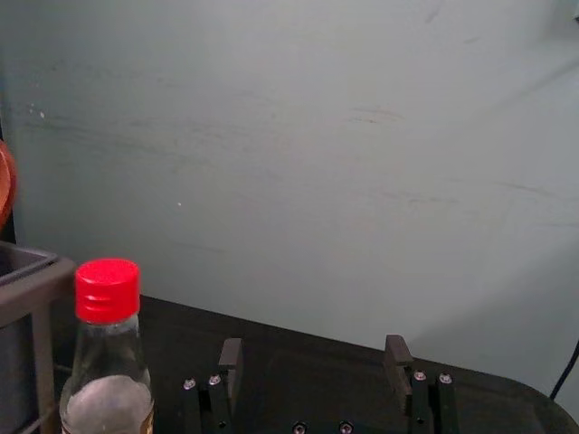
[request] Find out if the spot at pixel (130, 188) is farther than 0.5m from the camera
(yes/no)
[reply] yes
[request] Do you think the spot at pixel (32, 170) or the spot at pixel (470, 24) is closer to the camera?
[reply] Closer: the spot at pixel (470, 24)
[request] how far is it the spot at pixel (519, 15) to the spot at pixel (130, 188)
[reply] Somewhere around 0.789m.
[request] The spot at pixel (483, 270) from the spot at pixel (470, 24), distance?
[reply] Approximately 0.445m.
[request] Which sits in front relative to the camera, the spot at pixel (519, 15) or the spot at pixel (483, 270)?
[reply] The spot at pixel (519, 15) is in front.
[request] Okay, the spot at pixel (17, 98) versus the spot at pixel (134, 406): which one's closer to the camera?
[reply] The closer one is the spot at pixel (134, 406).
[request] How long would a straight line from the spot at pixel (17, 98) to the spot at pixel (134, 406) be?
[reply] It's about 0.841m.
